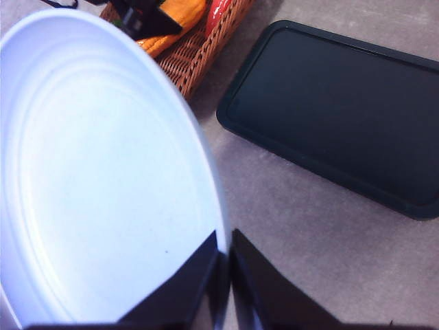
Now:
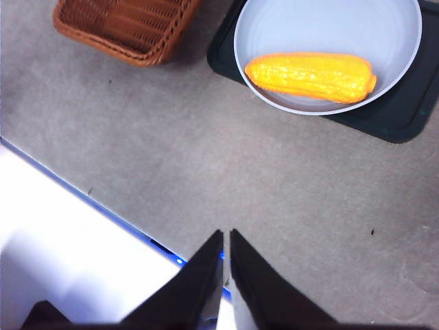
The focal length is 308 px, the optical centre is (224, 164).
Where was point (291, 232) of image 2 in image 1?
hidden
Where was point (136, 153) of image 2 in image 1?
hidden
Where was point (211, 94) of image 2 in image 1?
[219, 151]
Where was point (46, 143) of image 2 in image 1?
hidden
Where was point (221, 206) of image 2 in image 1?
hidden
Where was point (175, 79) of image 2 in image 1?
hidden
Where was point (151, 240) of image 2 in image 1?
hidden
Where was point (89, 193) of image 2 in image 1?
hidden
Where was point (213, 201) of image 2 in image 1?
hidden
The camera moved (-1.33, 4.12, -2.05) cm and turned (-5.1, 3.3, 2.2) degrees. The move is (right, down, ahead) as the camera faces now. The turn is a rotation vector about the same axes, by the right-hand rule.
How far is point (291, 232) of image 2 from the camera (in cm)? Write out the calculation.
In image 1: hidden, so can't triangulate
Estimated depth ≈ 33.6 cm
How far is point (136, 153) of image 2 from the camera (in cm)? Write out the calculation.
In image 1: hidden, so can't triangulate
Estimated depth ≈ 41.3 cm
